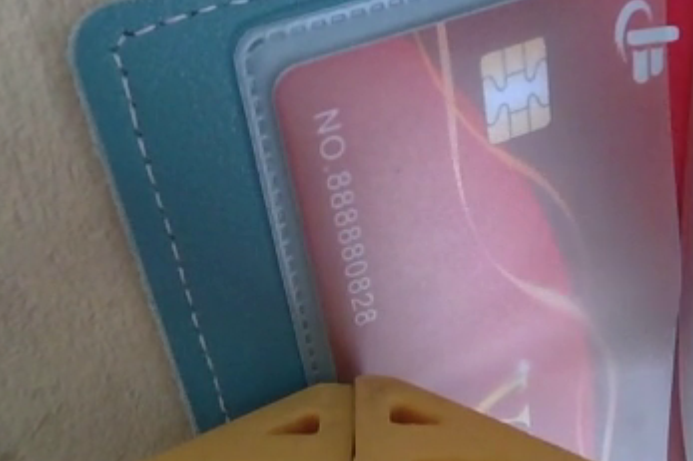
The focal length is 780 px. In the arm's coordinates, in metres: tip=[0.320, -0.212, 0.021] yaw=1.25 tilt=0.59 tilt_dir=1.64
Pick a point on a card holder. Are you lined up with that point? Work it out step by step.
Card holder: pixel (154, 54)
Spot straight below the gripper: (326, 391)
Offset right in the image: about -0.020 m
Offset up in the image: about 0.045 m
Image right, in the arm's axes = (cos(yaw), sin(yaw)) = (cos(1.25), sin(1.25)) = (0.315, 0.949)
Image up, in the arm's axes = (-sin(yaw), cos(yaw)) = (-0.949, 0.315)
Move = offset right * image right + offset up * image up = -0.020 * (0.315, 0.949) + 0.045 * (-0.949, 0.315) = (-0.049, -0.005) m
New position = tip + move = (0.320, -0.212) + (-0.049, -0.005) = (0.271, -0.217) m
Distance to move = sqrt((-0.049)^2 + (-0.005)^2) = 0.049 m
Lined up (within 0.02 m)? 0.049 >= 0.02, so no
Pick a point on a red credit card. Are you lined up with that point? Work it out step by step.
Red credit card: pixel (486, 160)
Spot straight below the gripper: (326, 391)
Offset right in the image: about 0.015 m
Offset up in the image: about 0.031 m
Image right, in the arm's axes = (cos(yaw), sin(yaw)) = (cos(1.25), sin(1.25)) = (0.315, 0.949)
Image up, in the arm's axes = (-sin(yaw), cos(yaw)) = (-0.949, 0.315)
Move = offset right * image right + offset up * image up = 0.015 * (0.315, 0.949) + 0.031 * (-0.949, 0.315) = (-0.025, 0.024) m
New position = tip + move = (0.320, -0.212) + (-0.025, 0.024) = (0.295, -0.188) m
Distance to move = sqrt((-0.025)^2 + 0.024^2) = 0.035 m
Lined up (within 0.02 m)? 0.035 >= 0.02, so no
